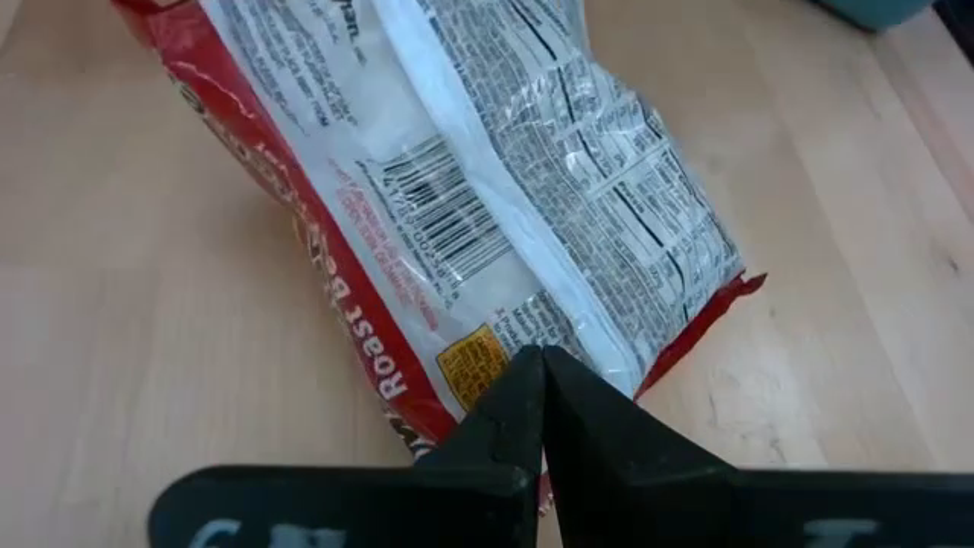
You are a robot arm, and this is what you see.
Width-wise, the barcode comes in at 16 millimeters.
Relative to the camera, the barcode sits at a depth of 105 millimeters.
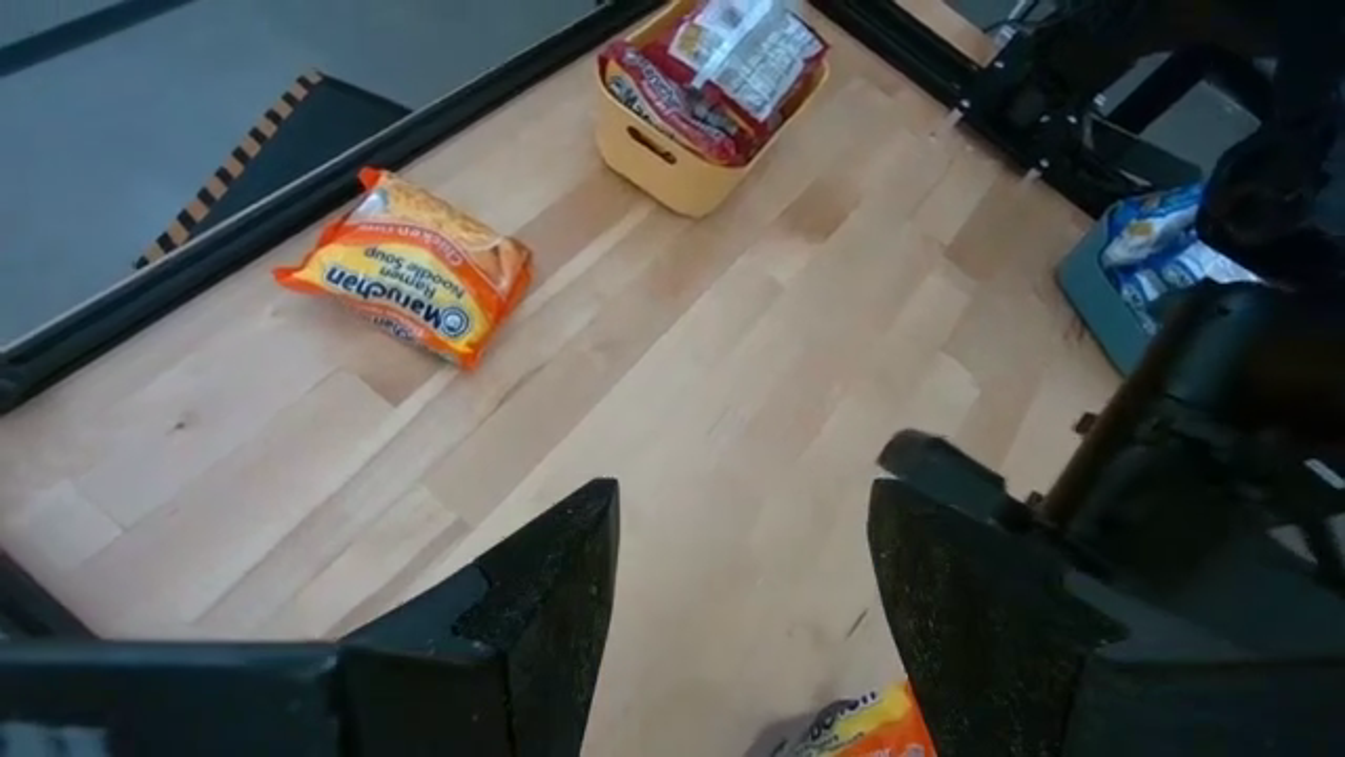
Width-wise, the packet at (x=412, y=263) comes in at 126 millimeters.
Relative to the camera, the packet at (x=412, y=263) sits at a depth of 446 millimeters.
